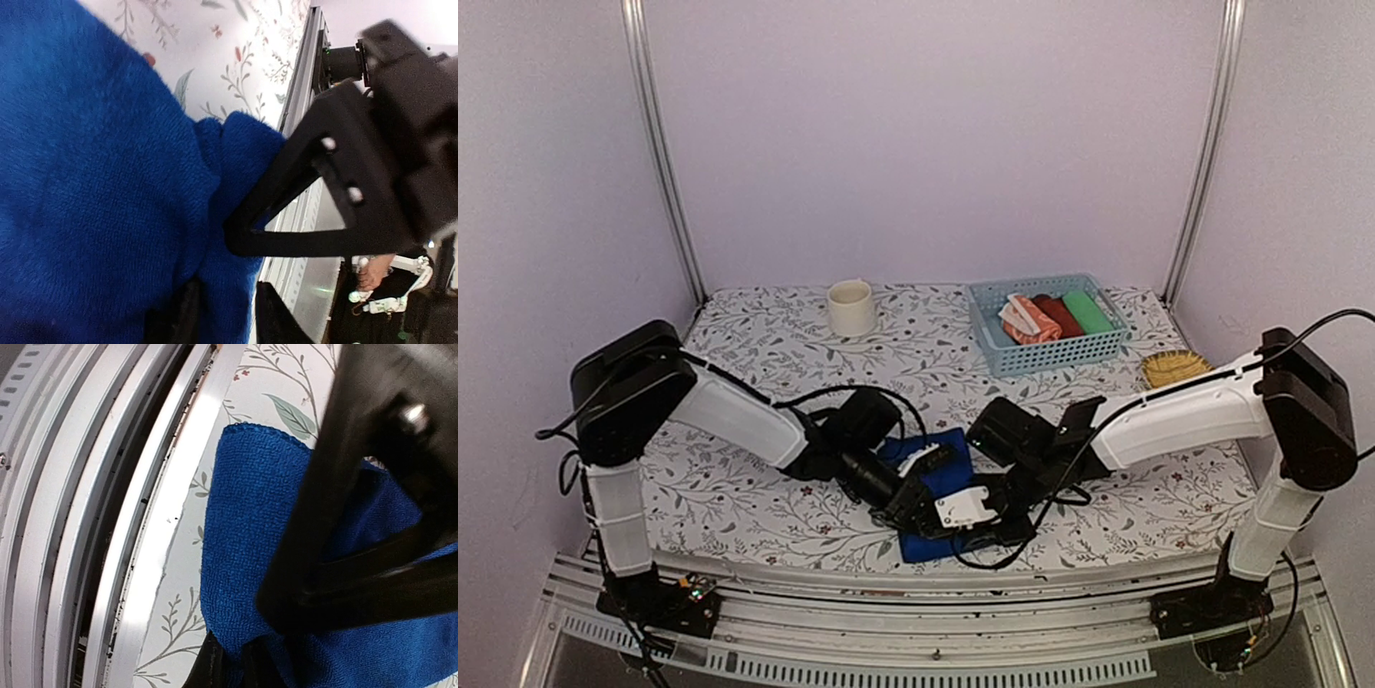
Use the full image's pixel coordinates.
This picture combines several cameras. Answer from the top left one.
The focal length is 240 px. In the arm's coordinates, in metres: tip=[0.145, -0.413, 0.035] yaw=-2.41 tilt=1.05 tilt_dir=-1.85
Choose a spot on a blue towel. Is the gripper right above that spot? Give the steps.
Blue towel: at (93, 186)
Where the gripper would land: (227, 292)
Error right in the picture ≈ -0.048 m
Error up in the picture ≈ 0.046 m
Picture right, in the arm's axes = (cos(yaw), sin(yaw)) = (cos(-2.41), sin(-2.41)) = (-0.744, -0.668)
Picture up, in the arm's axes = (-sin(yaw), cos(yaw)) = (0.668, -0.744)
Move = error right * picture right + error up * picture up = -0.048 * (-0.744, -0.668) + 0.046 * (0.668, -0.744) = (0.066, -0.002) m
New position = tip + move = (0.145, -0.413) + (0.066, -0.002) = (0.211, -0.415) m
Distance to move = sqrt(0.066^2 + (-0.002)^2) = 0.066 m
Lined up (within 0.02 m)? 0.066 >= 0.02, so no
